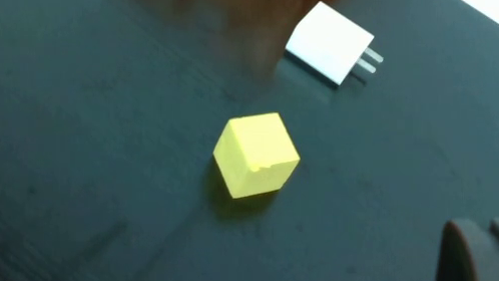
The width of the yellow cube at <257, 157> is 4.8 centimeters.
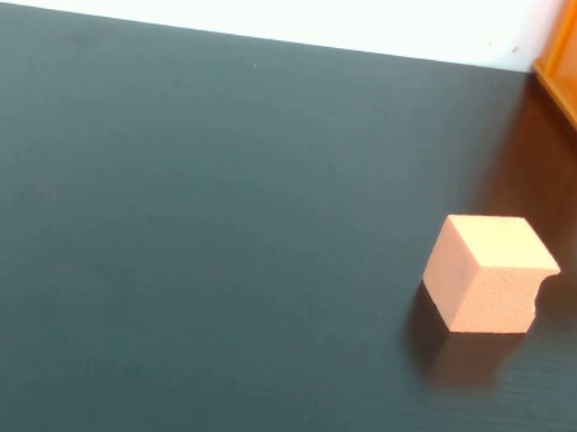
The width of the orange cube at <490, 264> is 5.1 centimeters.
